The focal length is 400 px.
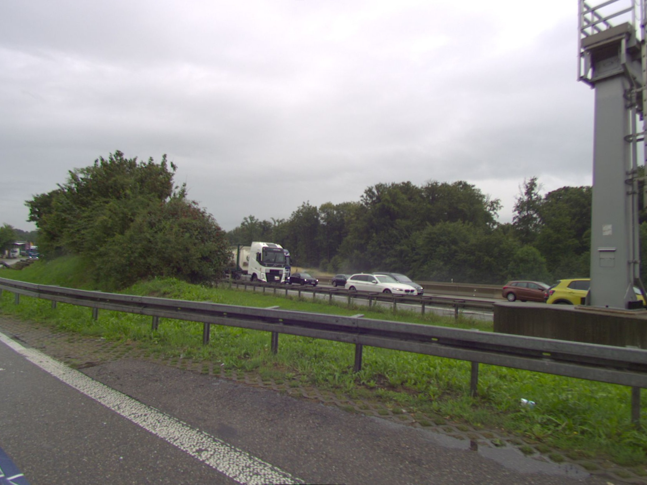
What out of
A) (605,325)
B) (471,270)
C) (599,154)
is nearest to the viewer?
(605,325)

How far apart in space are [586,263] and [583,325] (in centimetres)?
8039

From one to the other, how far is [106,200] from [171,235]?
4.17 m

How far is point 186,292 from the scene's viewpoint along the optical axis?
10.7 m

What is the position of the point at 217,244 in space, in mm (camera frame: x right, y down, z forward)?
(-3730, 66, 13981)

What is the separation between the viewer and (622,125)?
26.8ft

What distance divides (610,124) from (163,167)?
1563 cm

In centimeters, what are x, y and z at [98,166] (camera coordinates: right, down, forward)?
(-1053, -345, 1829)

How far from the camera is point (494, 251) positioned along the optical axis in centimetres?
7675

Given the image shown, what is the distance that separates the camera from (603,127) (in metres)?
8.49

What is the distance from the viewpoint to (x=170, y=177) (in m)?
16.0

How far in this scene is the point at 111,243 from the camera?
14.1 meters

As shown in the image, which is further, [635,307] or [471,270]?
[471,270]

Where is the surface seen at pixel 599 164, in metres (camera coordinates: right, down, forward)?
(5.57, -1.54, 8.50)

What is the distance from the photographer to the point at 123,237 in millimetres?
12423

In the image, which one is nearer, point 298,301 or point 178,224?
point 178,224

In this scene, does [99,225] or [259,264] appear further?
[259,264]

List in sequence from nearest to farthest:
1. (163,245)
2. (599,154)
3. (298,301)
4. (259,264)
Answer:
(599,154) → (163,245) → (298,301) → (259,264)

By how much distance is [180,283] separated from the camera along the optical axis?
11.8 metres

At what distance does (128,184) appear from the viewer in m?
14.8

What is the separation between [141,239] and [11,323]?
488cm

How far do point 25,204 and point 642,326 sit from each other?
6061 centimetres

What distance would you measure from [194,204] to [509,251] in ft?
237
